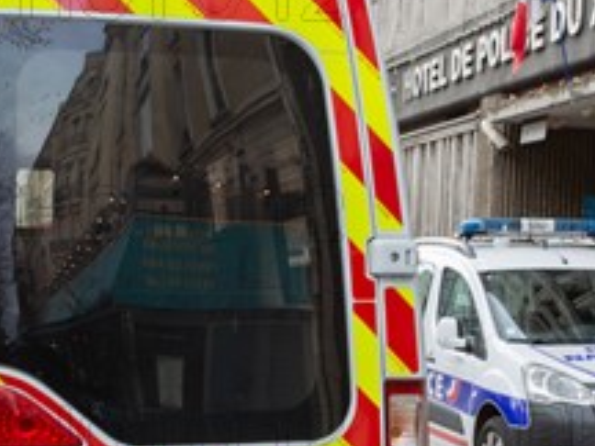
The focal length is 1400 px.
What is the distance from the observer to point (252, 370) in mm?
2797

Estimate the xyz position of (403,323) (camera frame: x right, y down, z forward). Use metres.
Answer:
(0.22, 0.21, 2.88)

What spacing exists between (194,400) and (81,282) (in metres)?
0.32

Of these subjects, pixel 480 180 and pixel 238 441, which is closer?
pixel 238 441

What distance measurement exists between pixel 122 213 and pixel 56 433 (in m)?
0.44

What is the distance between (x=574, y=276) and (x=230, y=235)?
748cm

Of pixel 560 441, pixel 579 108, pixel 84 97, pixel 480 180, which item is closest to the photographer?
pixel 84 97

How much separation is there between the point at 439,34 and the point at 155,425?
65.3ft

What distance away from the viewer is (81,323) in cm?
269

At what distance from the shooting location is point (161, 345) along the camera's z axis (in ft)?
8.99

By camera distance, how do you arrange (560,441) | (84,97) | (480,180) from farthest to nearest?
(480,180) > (560,441) > (84,97)

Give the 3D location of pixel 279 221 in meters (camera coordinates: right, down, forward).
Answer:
(-0.04, 0.00, 2.82)

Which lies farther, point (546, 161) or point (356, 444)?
point (546, 161)

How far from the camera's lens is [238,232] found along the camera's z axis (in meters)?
2.80

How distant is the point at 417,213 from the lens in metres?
23.3

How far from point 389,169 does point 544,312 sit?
6.90 metres

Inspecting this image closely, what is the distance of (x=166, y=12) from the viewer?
9.11 feet

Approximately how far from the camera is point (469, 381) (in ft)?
31.9

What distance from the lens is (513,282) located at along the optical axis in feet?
32.5

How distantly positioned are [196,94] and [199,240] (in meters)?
0.29

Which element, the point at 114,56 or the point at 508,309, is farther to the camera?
the point at 508,309

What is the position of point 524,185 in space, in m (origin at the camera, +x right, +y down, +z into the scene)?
(3.14, -0.51, 19.64)

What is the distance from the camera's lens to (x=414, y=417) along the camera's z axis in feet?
9.46
